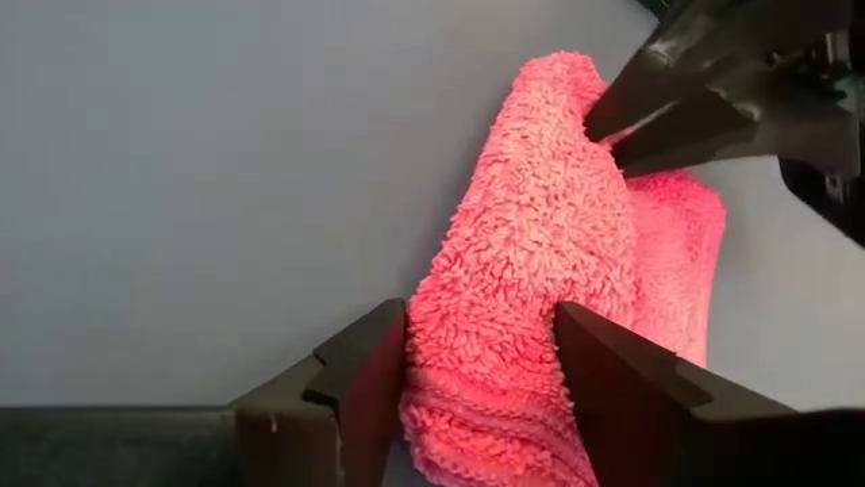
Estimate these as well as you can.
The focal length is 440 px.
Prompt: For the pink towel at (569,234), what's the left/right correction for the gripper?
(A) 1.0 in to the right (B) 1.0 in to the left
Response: A

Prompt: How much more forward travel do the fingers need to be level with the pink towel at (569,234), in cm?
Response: 1.8 cm.

